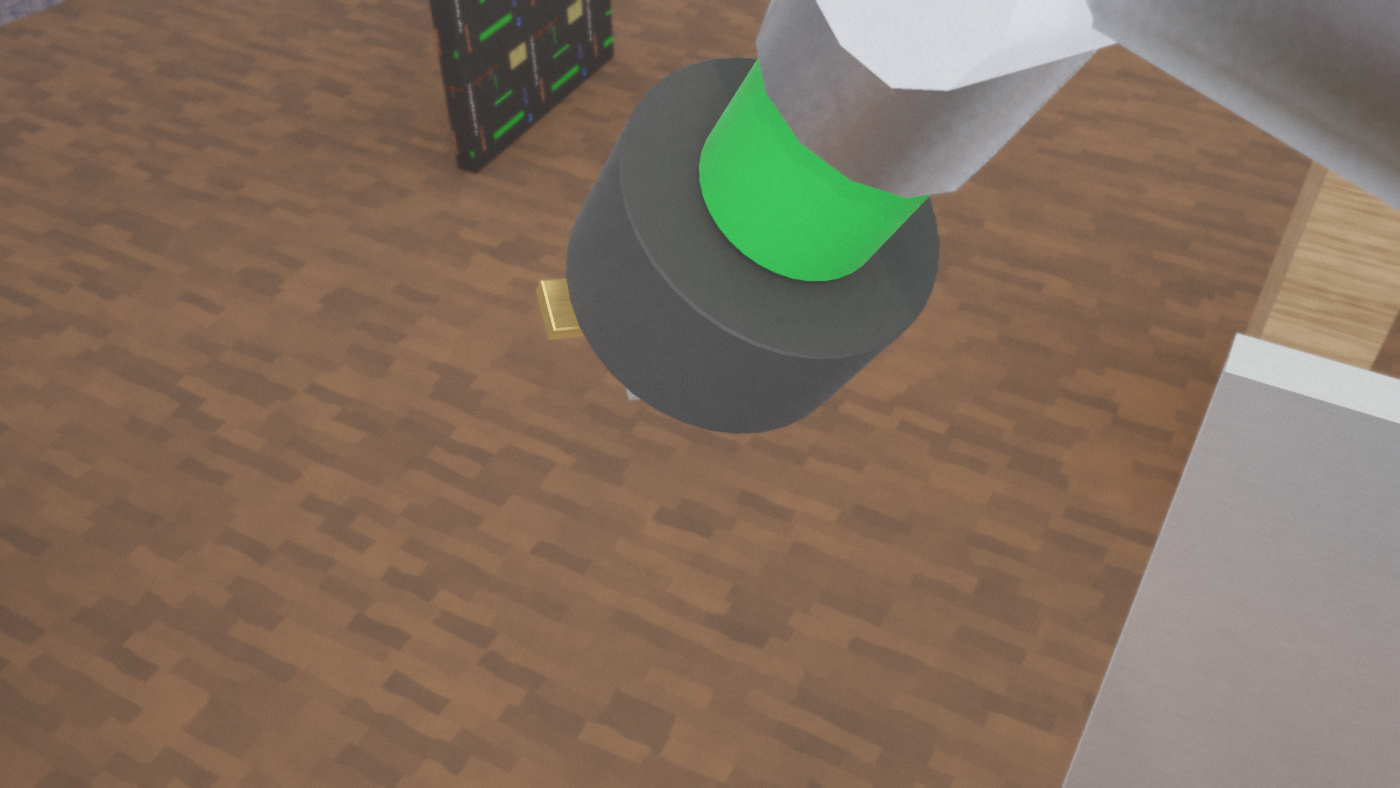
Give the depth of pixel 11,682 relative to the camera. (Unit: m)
Around 1.31 m
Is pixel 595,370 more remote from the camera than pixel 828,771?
Yes
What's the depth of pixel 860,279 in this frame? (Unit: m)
Around 0.29 m
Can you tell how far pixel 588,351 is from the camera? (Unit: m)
Around 1.69 m
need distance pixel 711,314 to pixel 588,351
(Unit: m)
Around 1.43 m
